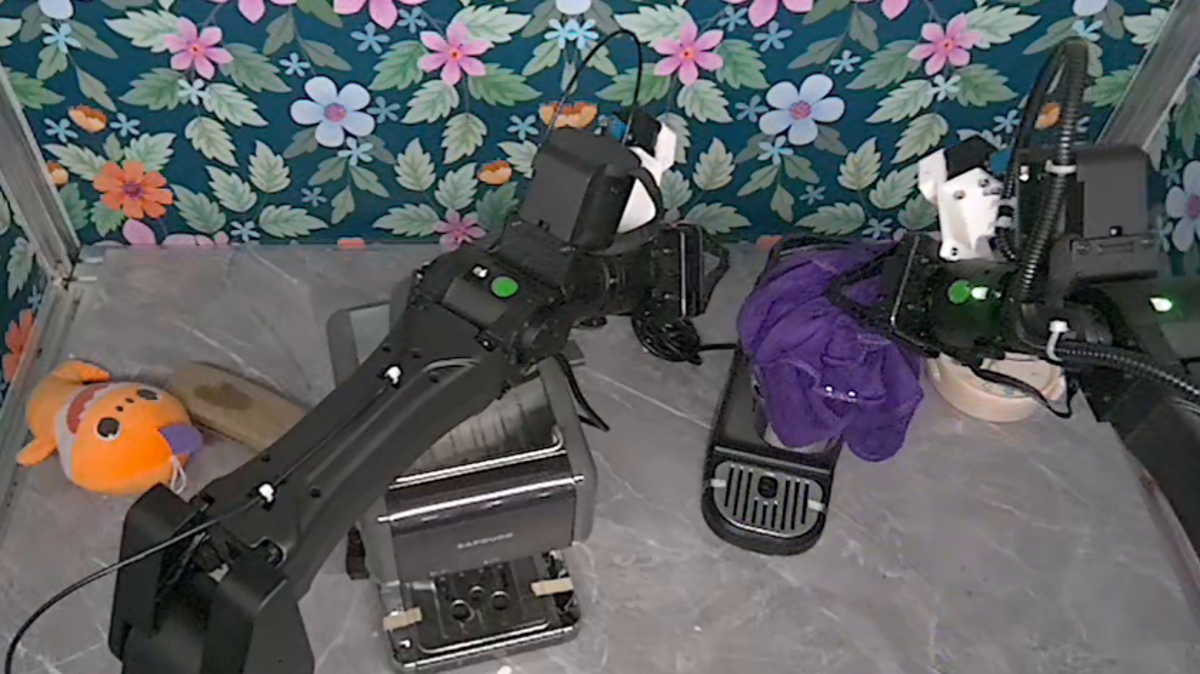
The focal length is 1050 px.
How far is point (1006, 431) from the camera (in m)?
1.074
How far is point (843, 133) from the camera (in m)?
1.140
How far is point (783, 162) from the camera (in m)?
1.178
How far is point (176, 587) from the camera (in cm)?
54.8
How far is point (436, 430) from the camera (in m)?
0.583
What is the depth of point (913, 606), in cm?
95.1
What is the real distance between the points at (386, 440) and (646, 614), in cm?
47.5
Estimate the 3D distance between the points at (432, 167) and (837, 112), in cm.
44.6
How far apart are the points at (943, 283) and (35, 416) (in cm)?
83.3
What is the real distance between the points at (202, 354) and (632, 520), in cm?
50.0
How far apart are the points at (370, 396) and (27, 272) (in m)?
0.823
